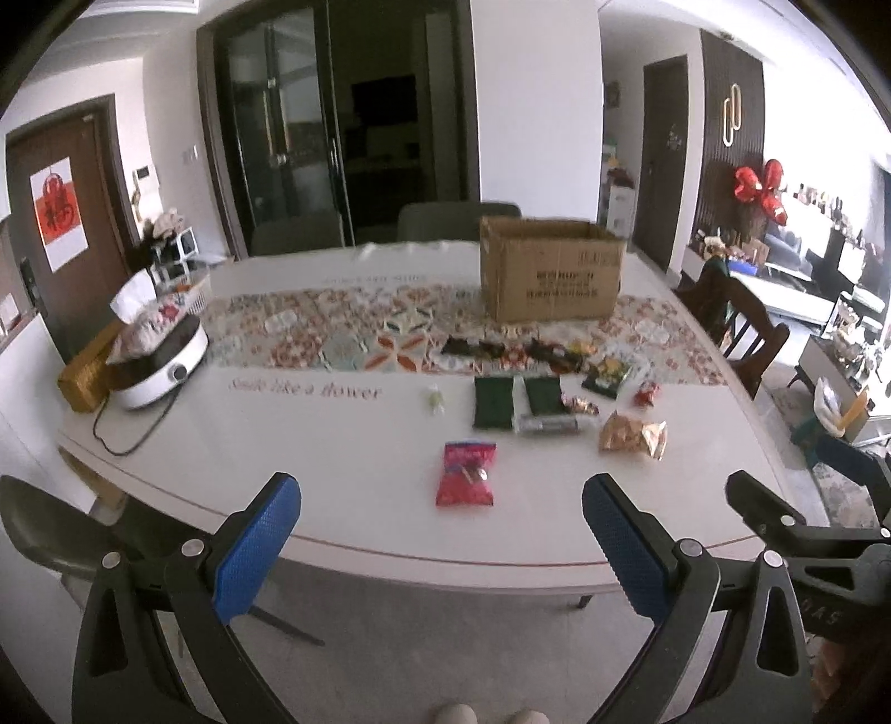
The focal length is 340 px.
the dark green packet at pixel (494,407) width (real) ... 1.9 inches
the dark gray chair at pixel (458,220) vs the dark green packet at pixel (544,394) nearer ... The dark green packet
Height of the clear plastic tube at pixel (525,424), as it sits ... 0.9 inches
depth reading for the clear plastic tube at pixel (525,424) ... 14.8 inches
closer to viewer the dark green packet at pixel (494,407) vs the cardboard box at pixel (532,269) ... The dark green packet
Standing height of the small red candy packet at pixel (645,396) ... 0.8 inches
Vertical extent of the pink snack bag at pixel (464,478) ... 0.6 inches
